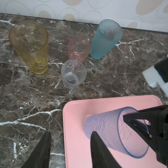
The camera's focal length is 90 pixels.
Operator: Out of pixel (x=91, y=110) and pixel (x=114, y=80), which is closer in? Tell me briefly.
Robot: Pixel (x=91, y=110), I think.
Operator: Compare the depth of pixel (x=14, y=52) and pixel (x=151, y=125); which is closer to the camera? Tell me briefly.
Robot: Pixel (x=151, y=125), it seems.
Operator: Which lies at the greater depth: pixel (x=34, y=123) or pixel (x=129, y=78)? Tell me briefly.
Robot: Pixel (x=129, y=78).
Operator: Give me the range from the camera to pixel (x=66, y=135). Give it in centimetres. Tell me briefly.
Robot: I'd say 28 cm.
Operator: How far apart, point to point, are pixel (x=14, y=52) and pixel (x=91, y=110)? Give it in centimetres. Tell me briefly.
Robot: approx 34 cm
